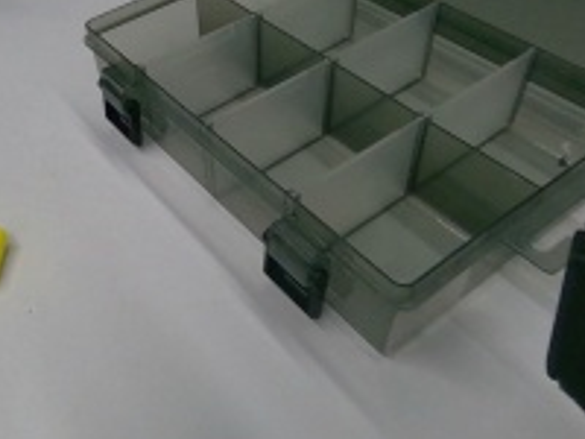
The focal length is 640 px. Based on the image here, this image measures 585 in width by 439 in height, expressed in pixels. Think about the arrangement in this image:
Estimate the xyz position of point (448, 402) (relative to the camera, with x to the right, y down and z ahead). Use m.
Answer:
(0.048, 0.057, 0.214)

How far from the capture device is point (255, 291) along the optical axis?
0.24 meters

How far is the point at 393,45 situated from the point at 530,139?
2.79 inches

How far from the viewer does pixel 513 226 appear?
214 millimetres

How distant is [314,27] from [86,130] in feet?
0.41

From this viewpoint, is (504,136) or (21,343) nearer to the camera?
(21,343)

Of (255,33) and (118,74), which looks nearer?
(118,74)

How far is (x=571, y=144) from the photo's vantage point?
0.924 ft

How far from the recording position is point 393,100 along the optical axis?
0.25 m

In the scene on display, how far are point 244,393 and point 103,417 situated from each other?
0.05 m

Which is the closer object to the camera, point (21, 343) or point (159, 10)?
point (21, 343)

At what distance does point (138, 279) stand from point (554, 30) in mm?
244

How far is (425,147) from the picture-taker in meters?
0.25

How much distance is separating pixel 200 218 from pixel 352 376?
8.9cm

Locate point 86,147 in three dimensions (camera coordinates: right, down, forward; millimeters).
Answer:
(-98, -34, 289)

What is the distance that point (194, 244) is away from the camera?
0.25 metres

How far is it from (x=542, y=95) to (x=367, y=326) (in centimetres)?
13.0

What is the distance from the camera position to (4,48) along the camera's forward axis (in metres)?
0.34

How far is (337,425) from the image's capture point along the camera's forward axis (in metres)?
0.21

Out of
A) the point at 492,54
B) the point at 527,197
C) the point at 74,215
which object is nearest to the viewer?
the point at 527,197

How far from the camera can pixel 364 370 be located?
8.66 inches

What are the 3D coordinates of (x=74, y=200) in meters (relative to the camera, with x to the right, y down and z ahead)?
(-0.095, -0.008, 0.267)

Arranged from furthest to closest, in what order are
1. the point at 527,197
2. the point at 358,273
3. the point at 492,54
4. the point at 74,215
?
1. the point at 492,54
2. the point at 74,215
3. the point at 527,197
4. the point at 358,273
